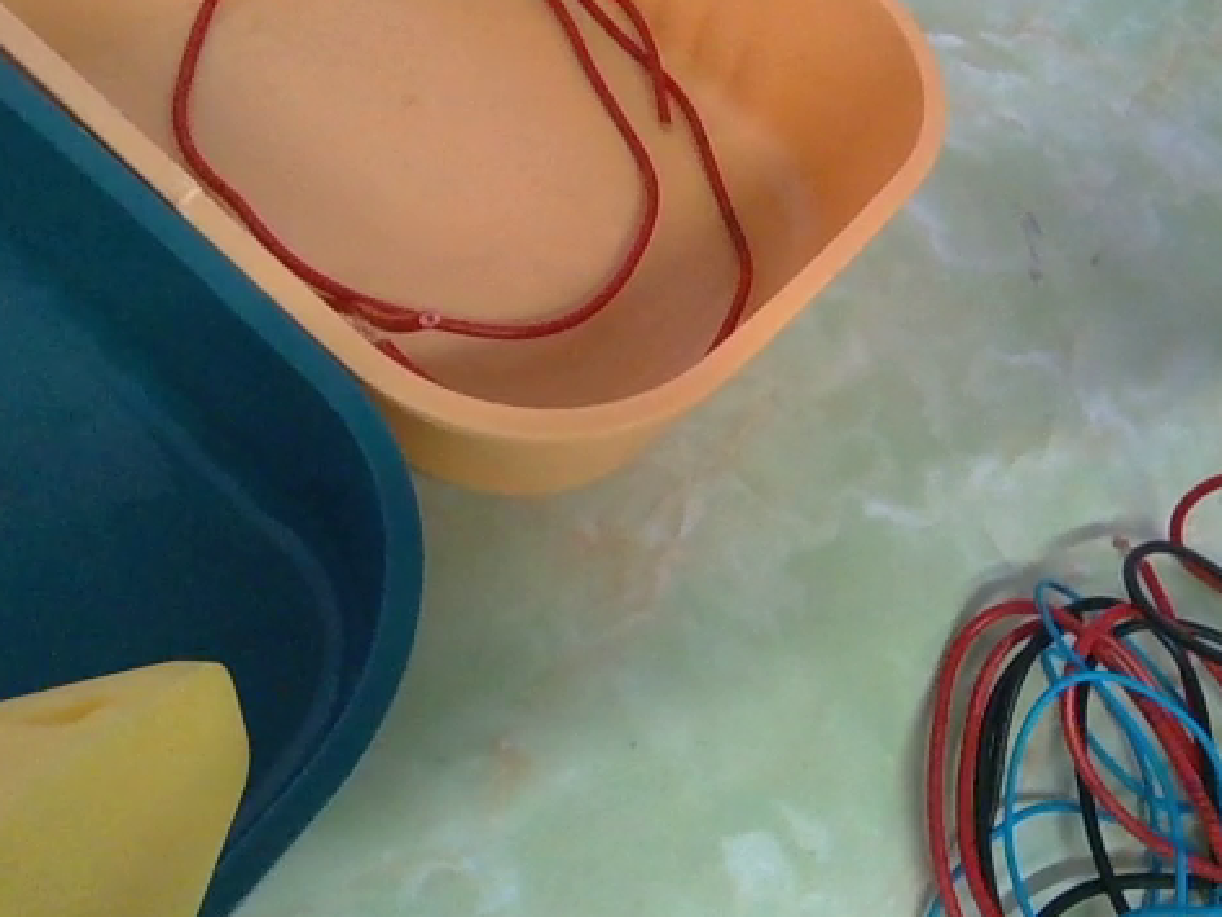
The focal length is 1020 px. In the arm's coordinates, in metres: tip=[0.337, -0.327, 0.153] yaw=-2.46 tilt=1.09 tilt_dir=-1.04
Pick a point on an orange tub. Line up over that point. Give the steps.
Orange tub: pixel (397, 99)
Where the gripper would land: (558, 825)
Error right in the picture ≈ -0.063 m
Error up in the picture ≈ 0.176 m
Picture right, in the arm's axes = (cos(yaw), sin(yaw)) = (cos(-2.46), sin(-2.46)) = (-0.777, -0.630)
Picture up, in the arm's axes = (-sin(yaw), cos(yaw)) = (0.630, -0.777)
Move = error right * picture right + error up * picture up = -0.063 * (-0.777, -0.630) + 0.176 * (0.630, -0.777) = (0.160, -0.097) m
Target = tip + move = (0.337, -0.327) + (0.160, -0.097) = (0.497, -0.424) m
Distance to move = sqrt(0.160^2 + (-0.097)^2) = 0.187 m
Lined up before moving (within 0.02 m)? 0.187 >= 0.02, so no
